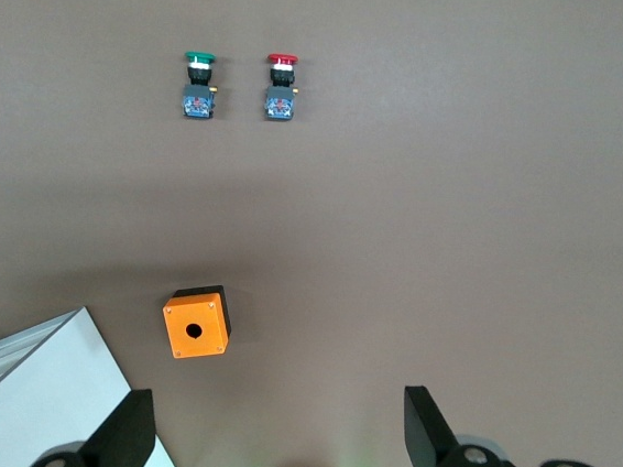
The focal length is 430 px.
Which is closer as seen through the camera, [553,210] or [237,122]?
[237,122]

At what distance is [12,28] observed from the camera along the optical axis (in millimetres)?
534

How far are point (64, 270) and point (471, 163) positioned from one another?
0.602 m

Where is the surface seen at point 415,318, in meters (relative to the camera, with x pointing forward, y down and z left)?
(0.646, 0.130, -0.158)

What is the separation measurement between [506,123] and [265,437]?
60.4 centimetres

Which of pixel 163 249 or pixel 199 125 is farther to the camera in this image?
pixel 163 249

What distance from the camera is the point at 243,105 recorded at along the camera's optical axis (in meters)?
0.564

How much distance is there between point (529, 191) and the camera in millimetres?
600

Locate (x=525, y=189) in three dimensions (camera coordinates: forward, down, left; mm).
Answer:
(599, -61, -301)

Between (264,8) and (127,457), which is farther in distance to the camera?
(264,8)

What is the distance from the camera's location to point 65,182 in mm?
584

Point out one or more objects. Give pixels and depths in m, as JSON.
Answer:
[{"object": "table", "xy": [448, 193], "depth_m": 0.599}]

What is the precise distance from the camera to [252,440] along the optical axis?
0.696 m

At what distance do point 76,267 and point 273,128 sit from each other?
0.351 m

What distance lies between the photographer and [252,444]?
0.698 m

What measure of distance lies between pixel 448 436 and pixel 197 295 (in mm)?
527

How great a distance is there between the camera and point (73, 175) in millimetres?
582

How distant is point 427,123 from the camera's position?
57.5cm
